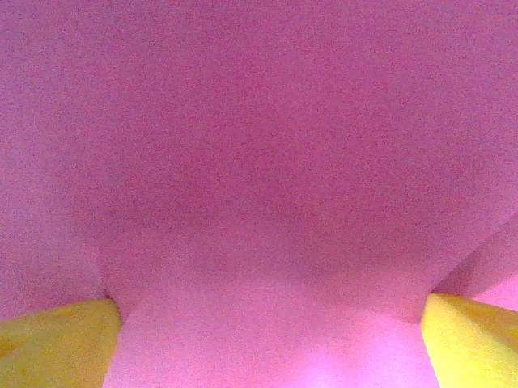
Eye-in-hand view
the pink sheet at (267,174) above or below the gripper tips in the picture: above
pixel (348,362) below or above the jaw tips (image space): below
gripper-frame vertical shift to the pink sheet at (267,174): up 4.5 centimetres
